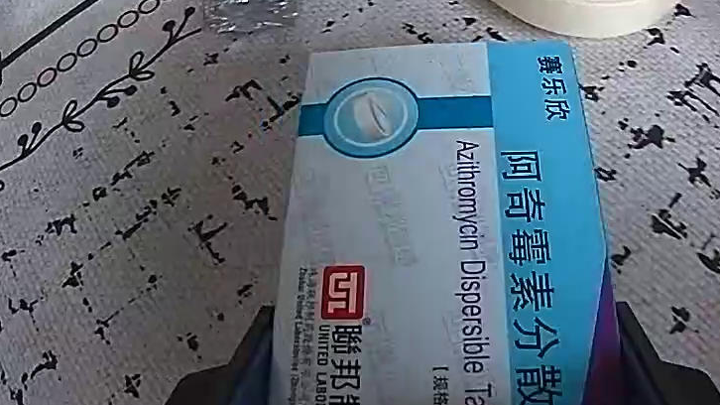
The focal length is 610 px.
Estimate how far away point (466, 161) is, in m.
0.120
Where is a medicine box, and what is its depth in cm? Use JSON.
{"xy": [441, 268], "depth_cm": 10.8}
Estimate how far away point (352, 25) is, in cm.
21.7
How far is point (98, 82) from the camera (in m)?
0.209
